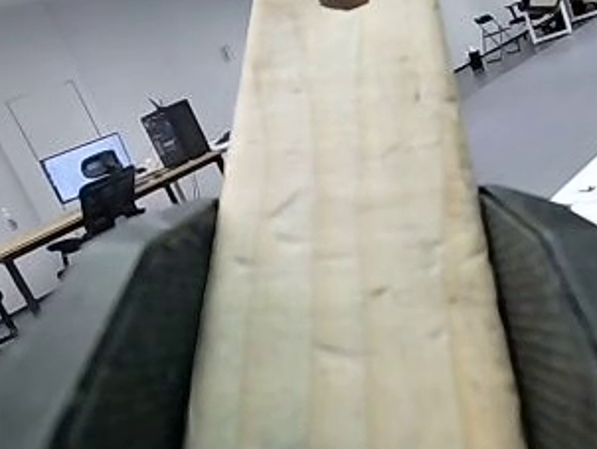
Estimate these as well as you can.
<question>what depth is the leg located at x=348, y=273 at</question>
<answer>0.082 m</answer>
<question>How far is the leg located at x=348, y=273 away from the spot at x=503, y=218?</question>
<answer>0.022 m</answer>
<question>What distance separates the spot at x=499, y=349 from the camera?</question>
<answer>0.075 m</answer>
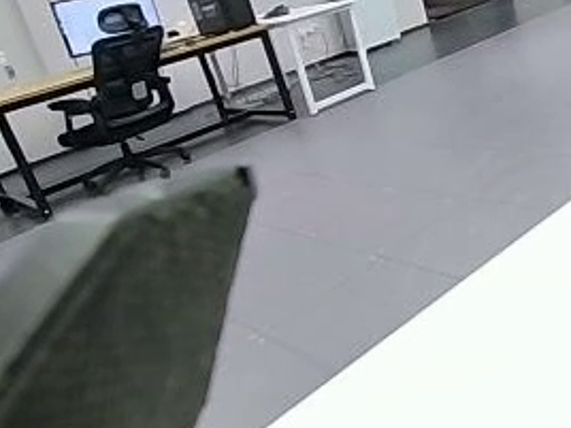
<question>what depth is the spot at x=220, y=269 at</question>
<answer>0.092 m</answer>
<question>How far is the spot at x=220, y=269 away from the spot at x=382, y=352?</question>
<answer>0.424 m</answer>
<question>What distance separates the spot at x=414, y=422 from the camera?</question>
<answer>0.426 m</answer>
